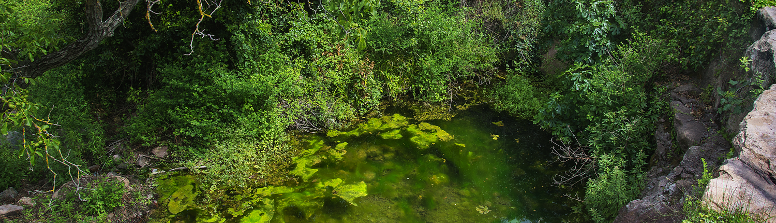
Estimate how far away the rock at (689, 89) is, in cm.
412.9
